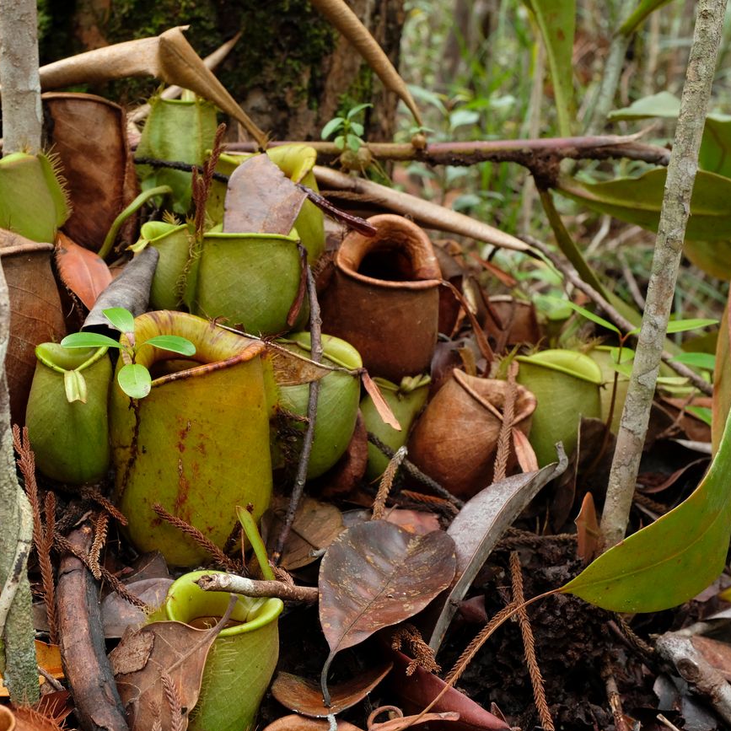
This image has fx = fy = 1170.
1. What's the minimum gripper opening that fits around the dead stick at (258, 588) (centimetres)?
0.5cm.
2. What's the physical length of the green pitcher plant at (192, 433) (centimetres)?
8.4cm.
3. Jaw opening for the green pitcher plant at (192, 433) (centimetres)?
5.3cm.
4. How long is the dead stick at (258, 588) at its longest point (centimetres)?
3.7cm.
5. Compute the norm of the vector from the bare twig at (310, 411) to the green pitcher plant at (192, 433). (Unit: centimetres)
5.1cm.
